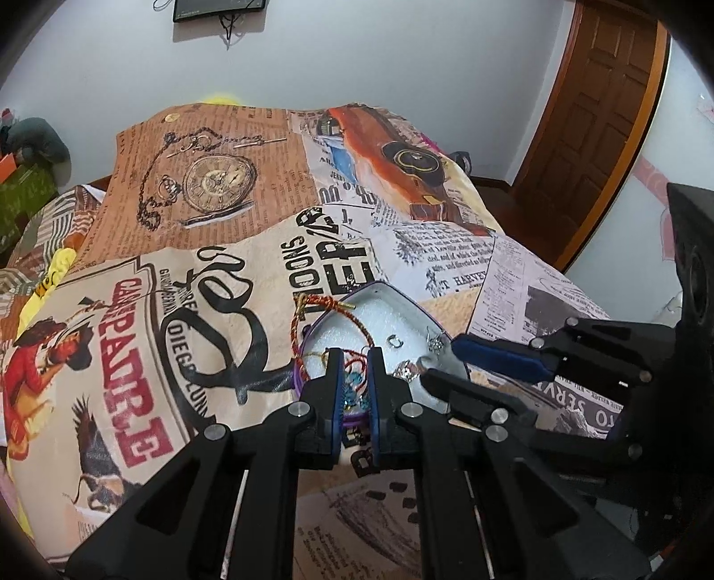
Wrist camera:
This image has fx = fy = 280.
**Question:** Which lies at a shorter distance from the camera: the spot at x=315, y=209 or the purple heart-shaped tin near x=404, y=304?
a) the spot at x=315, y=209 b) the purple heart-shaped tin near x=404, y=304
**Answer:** b

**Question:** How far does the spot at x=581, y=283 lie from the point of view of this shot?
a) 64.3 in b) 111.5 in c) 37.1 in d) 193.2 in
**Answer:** c

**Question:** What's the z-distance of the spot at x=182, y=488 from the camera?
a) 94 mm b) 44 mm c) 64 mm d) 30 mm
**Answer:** b

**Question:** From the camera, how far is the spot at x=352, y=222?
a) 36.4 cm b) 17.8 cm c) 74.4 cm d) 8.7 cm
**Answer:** a

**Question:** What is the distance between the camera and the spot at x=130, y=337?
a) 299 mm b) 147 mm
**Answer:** b

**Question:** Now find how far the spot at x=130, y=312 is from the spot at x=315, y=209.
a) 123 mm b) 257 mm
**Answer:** b

